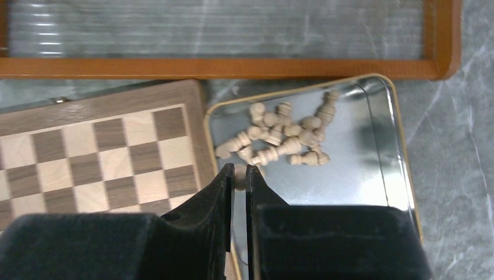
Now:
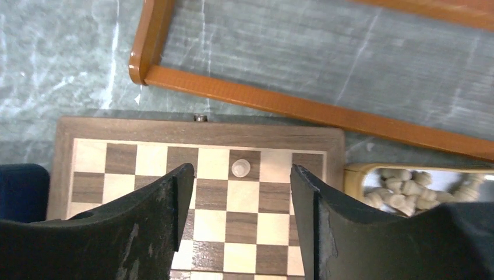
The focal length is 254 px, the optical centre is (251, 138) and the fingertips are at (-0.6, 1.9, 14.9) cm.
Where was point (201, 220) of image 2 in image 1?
[82, 194]
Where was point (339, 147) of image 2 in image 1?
[195, 97]
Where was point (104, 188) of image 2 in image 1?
out of view
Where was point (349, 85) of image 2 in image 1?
[203, 36]
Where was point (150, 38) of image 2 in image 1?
out of view
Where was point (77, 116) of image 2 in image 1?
out of view
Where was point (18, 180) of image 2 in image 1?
out of view
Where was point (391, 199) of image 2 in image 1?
[249, 133]
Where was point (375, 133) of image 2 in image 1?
[225, 75]
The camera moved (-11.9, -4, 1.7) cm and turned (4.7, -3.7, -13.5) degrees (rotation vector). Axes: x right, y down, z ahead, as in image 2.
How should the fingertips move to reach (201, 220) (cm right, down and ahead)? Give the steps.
In image 1: (82, 194)
Lens distortion: small
Corrected for the turn = (82, 194) rotated by (-4.7, 3.7, 13.5) degrees = (92, 175)
Parallax in x = 92 − 201 = -109 px
Pixels from centre = 92 − 251 = -159 px
Depth = (focal length × move right − pixels from centre × move ahead) / parallax = (254 × (-11.9) − (-159) × 1.7) / (-109) = (-3022.6 − (-270.3)) / (-109) = -2752.3 / (-109) = 25.3 cm
Right of the camera = (x − centre x) × depth / focal length = (201 − 251) × 25.3 / 254 = -5.0 cm
Down from the camera = (y − centre y) × depth / focal length = (220 − 138) × 25.3 / 254 = 8.2 cm
Offset = (right, down, depth) − fingertips = (-5.0, 8.2, 25.3) − (-0.6, 1.9, 14.9) = (-4.4, 6.3, 10.4) cm
Between the fingers? no
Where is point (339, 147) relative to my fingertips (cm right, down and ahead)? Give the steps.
In image 1: (195, 97)
Lens distortion: small
Corrected for the turn = (195, 97) rotated by (-4.7, 3.7, 13.5) degrees = (221, 109)
Parallax in x = 221 − 339 = -118 px
Pixels from centre = 221 − 251 = -30 px
Depth = (focal length × move right − pixels from centre × move ahead) / parallax = (254 × (-11.9) − (-30) × 1.7) / (-118) = (-3022.6 − (-51)) / (-118) = -2971.6 / (-118) = 25.2 cm
Right of the camera = (x − centre x) × depth / focal length = (339 − 251) × 25.2 / 254 = 8.7 cm
Down from the camera = (y − centre y) × depth / focal length = (147 − 138) × 25.2 / 254 = 0.9 cm
Offset = (right, down, depth) − fingertips = (8.7, 0.9, 25.2) − (-0.6, 1.9, 14.9) = (9.3, -1.0, 10.3) cm
Between the fingers? no
